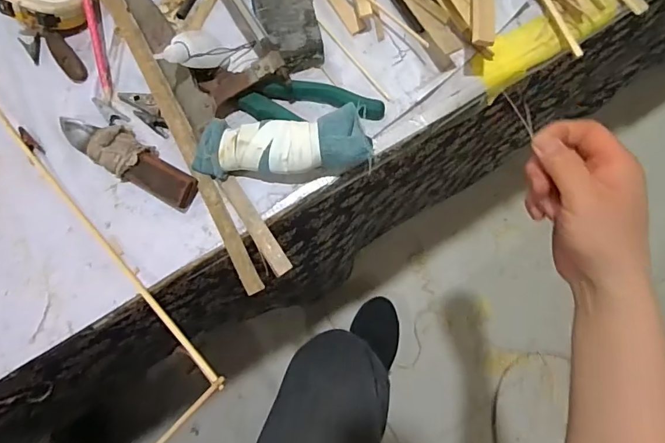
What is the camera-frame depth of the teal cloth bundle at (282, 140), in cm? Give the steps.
Opposite edges: (192, 162), (371, 141)
Physical size across the line of sight ≈ 15.3 cm
Size in pixels = √((371 − 192)² + (162 − 141)²) = 180 px
Focal length ≈ 460 px
Depth = focal length × physical size / size in pixels = 460 × 15.3 / 180 = 39.1 cm
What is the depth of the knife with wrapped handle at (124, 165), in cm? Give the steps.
Opposite edges: (62, 117), (191, 205)
Physical size across the line of sight ≈ 13.7 cm
Size in pixels = √((191 − 62)² + (205 − 117)²) = 156 px
Depth = focal length × physical size / size in pixels = 460 × 13.7 / 156 = 40.4 cm
